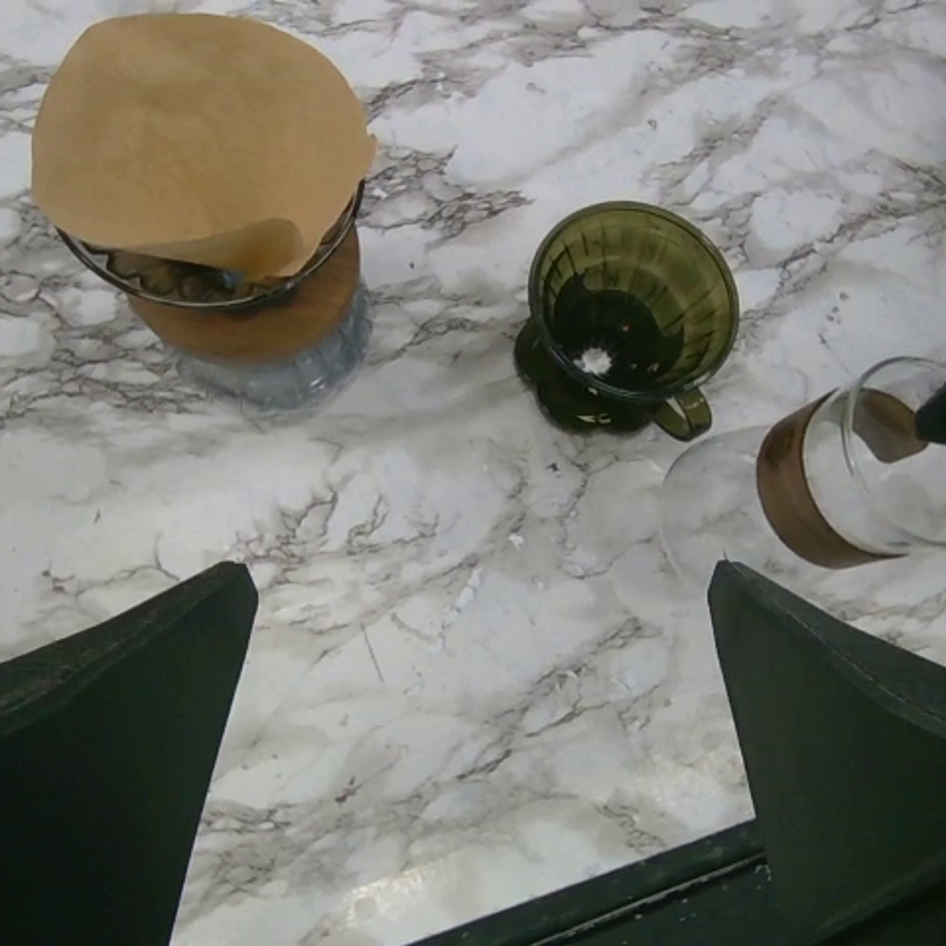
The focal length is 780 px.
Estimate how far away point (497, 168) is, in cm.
47.8
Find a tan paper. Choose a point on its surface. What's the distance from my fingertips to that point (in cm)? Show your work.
Where the fingertips would meet: pixel (481, 580), depth ≈ 14.9 cm
Tan paper: pixel (205, 138), depth ≈ 27.7 cm
Forward = object depth − fingertip depth = 27.7 − 14.9 = 12.8 cm
Right of the fingertips ≈ -10.6 cm
Down from the fingertips ≈ -14.3 cm
Total distance = √(forward² + right² + down²) = √(12.8² + (-10.6)² + (-14.3)²) = 21.9 cm
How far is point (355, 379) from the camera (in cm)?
43.2
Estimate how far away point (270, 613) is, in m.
0.396
